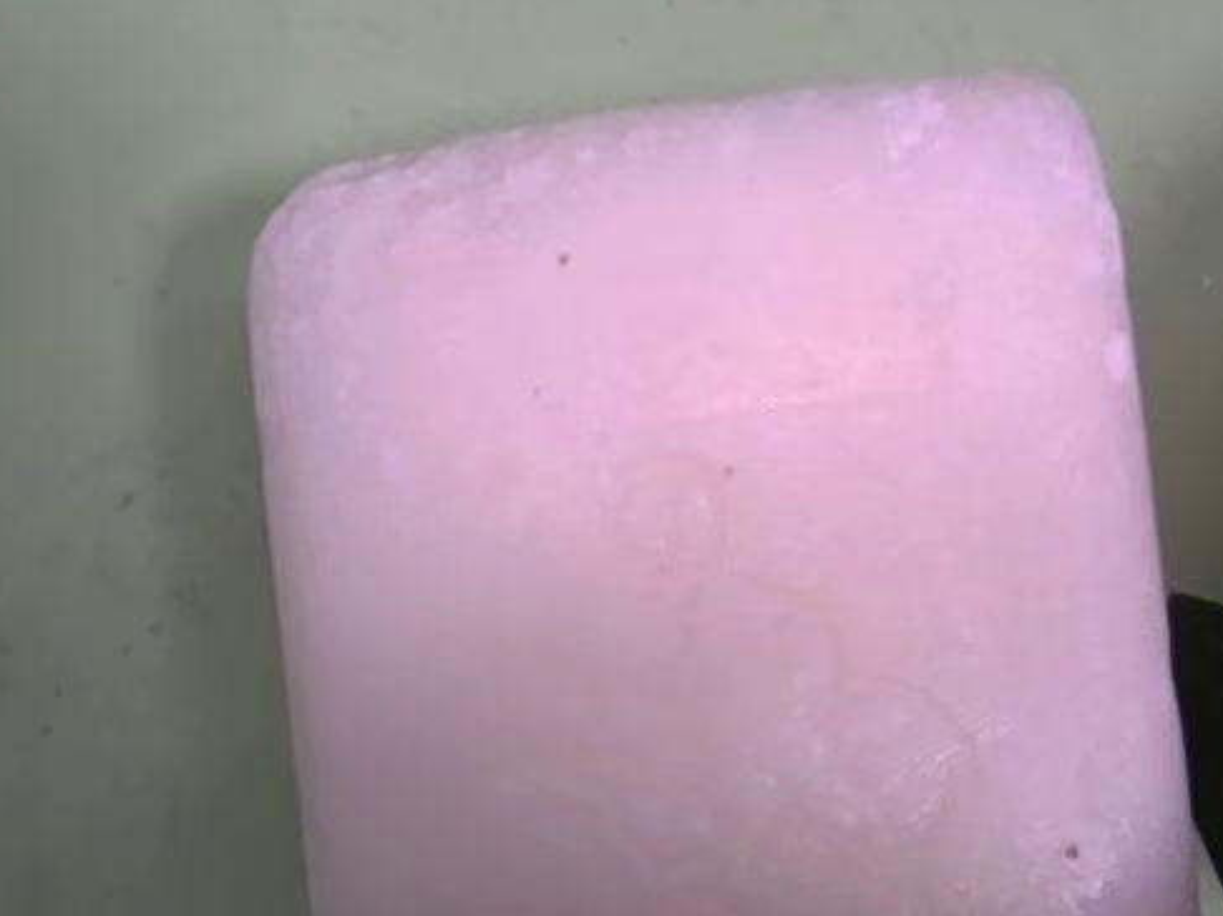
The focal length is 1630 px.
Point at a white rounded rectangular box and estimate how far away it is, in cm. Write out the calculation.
Location: (700, 403)
Edges: (300, 776), (1168, 680)
Size in the image = √((1168 − 300)² + (776 − 680)²) = 873 px
True size ≈ 5.8 cm
Depth = focal length × true size ÷ size in the image = 1630 × 5.8 ÷ 873 = 10.8 cm
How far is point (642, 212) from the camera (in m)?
0.107
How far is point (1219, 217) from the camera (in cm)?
13.1
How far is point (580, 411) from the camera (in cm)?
10.7
